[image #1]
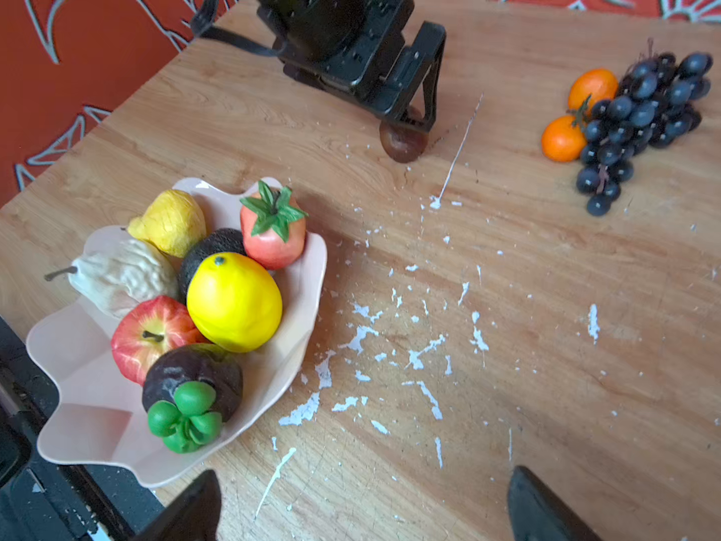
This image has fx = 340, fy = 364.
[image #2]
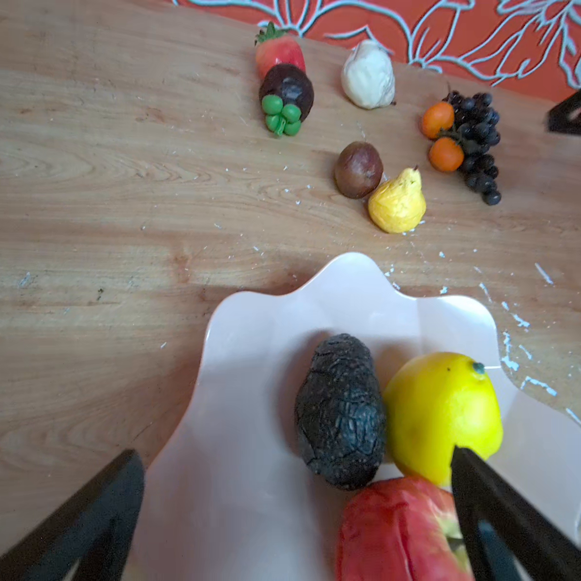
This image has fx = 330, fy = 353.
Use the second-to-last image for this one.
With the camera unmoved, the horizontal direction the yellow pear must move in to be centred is right.
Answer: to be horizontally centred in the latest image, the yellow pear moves left.
